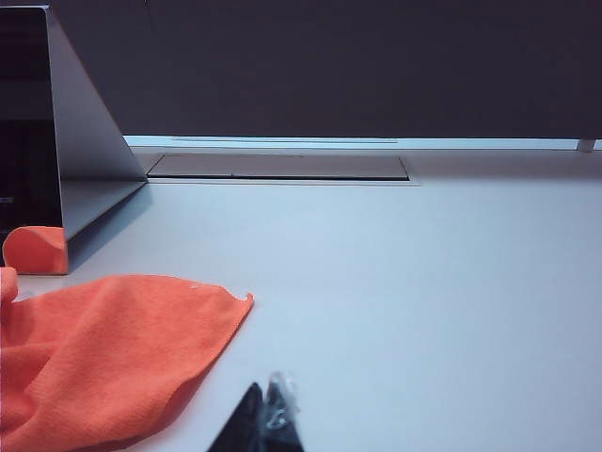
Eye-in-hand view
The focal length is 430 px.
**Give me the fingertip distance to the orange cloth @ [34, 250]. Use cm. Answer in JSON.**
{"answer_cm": 38.1}

